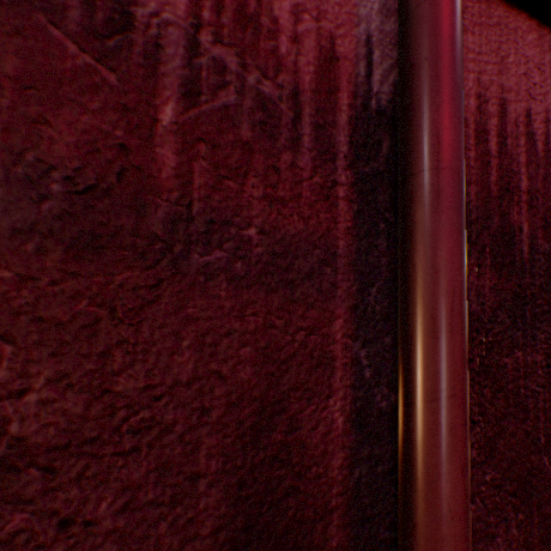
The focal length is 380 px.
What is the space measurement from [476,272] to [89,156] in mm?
1309

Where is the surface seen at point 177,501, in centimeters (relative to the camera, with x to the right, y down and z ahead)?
(-23, 55, 92)

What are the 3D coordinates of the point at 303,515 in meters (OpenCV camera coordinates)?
(0.08, 0.68, 1.02)

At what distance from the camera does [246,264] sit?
108 cm

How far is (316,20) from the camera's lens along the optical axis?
50.8 inches

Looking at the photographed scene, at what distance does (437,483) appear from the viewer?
0.90 metres

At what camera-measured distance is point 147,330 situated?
0.96 meters

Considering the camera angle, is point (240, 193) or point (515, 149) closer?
point (240, 193)

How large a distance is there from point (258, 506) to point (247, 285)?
0.59m

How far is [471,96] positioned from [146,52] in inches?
47.9

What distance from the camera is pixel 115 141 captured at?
1.01m

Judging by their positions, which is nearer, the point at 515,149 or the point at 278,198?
the point at 278,198

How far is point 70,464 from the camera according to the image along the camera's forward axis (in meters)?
0.86

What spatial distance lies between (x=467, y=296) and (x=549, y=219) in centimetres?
66

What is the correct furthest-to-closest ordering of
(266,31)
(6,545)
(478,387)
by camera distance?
(478,387) > (266,31) > (6,545)

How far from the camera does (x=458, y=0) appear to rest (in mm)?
1152

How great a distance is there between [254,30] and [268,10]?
94 mm

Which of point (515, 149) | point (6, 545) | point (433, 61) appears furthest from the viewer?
point (515, 149)

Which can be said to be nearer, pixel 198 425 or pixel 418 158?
pixel 198 425

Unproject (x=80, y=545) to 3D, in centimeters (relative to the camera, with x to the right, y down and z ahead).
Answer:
(-42, 59, 84)

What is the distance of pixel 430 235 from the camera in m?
1.01

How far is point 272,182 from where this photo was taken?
115 centimetres

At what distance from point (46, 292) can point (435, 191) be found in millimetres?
986
